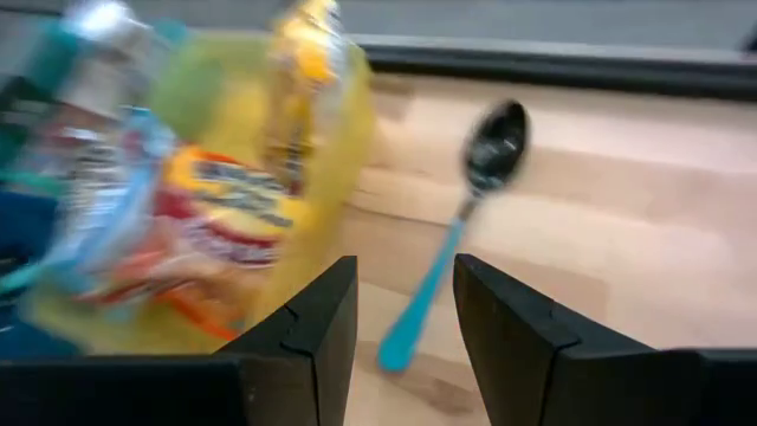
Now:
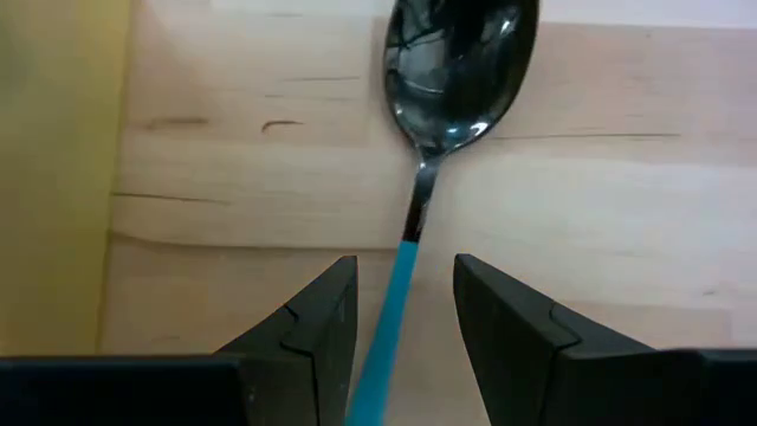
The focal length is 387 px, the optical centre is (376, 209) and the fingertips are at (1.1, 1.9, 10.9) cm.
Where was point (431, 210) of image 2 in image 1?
[474, 213]
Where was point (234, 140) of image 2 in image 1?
[399, 175]
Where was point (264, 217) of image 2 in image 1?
[402, 205]
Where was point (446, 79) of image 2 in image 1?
[487, 162]
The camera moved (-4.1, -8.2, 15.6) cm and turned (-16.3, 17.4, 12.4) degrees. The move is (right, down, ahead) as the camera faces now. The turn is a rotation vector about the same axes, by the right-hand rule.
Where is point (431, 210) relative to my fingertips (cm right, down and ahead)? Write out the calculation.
Same point in image 1: (474, 213)
Lens distortion: small
Without the rotation = (474, 213) rotated by (16.3, -17.4, -12.4) degrees = (342, 93)
Parallax in y = 93 - 210 = -117 px
Pixels from centre = 93 - 209 = -116 px
Depth = (focal length · move down - pixels from centre · move ahead) / parallax = (387 · (-8.2) - (-116) · 15.6) / (-117) = (-3173.4 - (-1809.6)) / (-117) = -1363.8 / (-117) = 11.7 cm
Right of the camera = (x - centre x) · depth / focal length = (431 - 376) · 11.7 / 387 = 1.7 cm
Down from the camera = (y - centre y) · depth / focal length = (210 - 209) · 11.7 / 387 = 0.0 cm
From the fingertips = (right, down, depth) - fingertips = (1.7, 0.0, 11.7) - (1.1, 1.9, 10.9) = (0.6, -1.9, 0.8) cm
Is that point where the fingertips would close? maybe
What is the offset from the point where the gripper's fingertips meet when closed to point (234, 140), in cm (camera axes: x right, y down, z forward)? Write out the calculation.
Same point in image 1: (399, 175)
Lens distortion: small
Without the rotation = (399, 175) rotated by (16.3, -17.4, -12.4) degrees = (255, 64)
Parallax in y = 64 - 140 = -76 px
Pixels from centre = 64 - 209 = -145 px
Depth = (focal length · move down - pixels from centre · move ahead) / parallax = (387 · (-8.2) - (-145) · 15.6) / (-76) = (-3173.4 - (-2262)) / (-76) = -911.4 / (-76) = 12.0 cm
Right of the camera = (x - centre x) · depth / focal length = (234 - 376) · 12.0 / 387 = -4.4 cm
Down from the camera = (y - centre y) · depth / focal length = (140 - 209) · 12.0 / 387 = -2.1 cm
From the fingertips = (right, down, depth) - fingertips = (-4.4, -2.1, 12.0) - (1.1, 1.9, 10.9) = (-5.5, -4.0, 1.1) cm
Is that point where the fingertips would close? no
